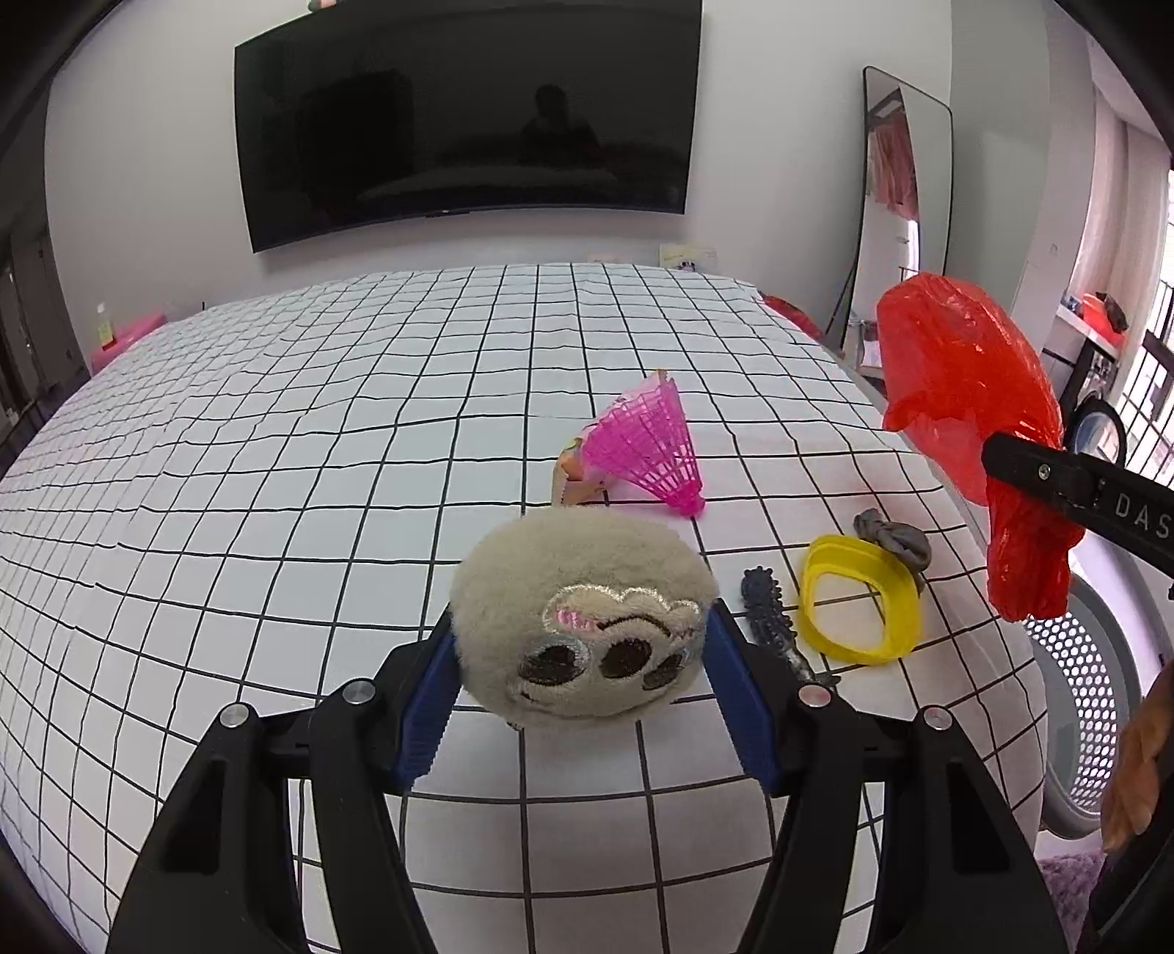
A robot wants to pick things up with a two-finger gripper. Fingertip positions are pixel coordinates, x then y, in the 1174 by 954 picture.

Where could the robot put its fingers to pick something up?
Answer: [[792, 551], [925, 586]]

